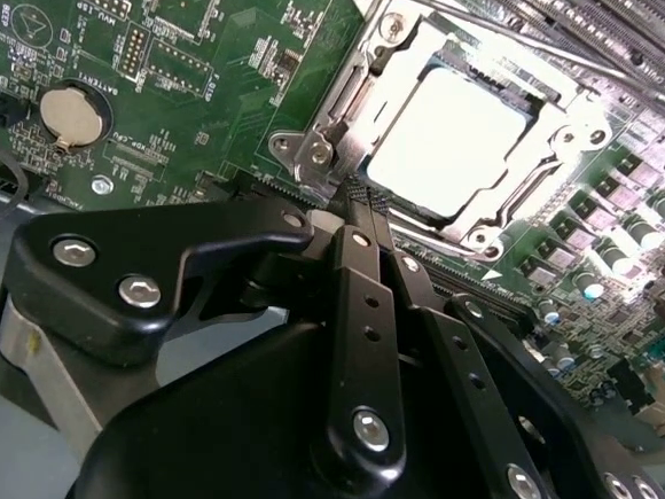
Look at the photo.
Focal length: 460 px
The point at (202,399) and the point at (419,165): which one is nearer to the camera? point at (202,399)
camera to the cpu at (448,140) distance pls
Use cm. Digits only. 14.9
Checking: how far is the point at (601,234) from my camera right now in cm? Digits only. 18.1
